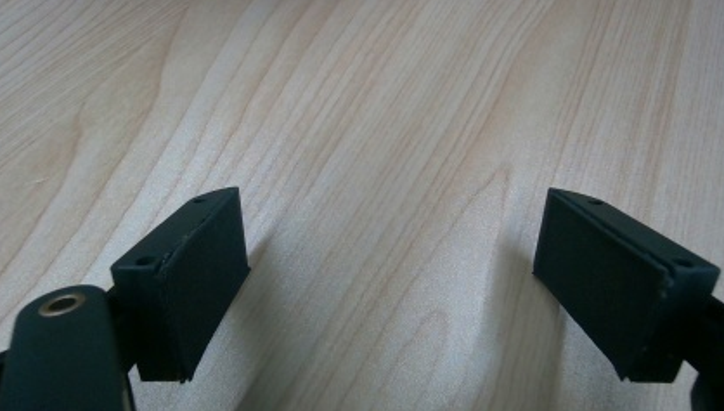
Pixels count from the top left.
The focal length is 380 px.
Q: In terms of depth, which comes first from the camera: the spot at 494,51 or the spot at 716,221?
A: The spot at 716,221.
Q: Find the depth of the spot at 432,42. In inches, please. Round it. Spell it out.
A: Six inches.
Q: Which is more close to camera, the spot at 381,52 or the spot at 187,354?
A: The spot at 187,354.
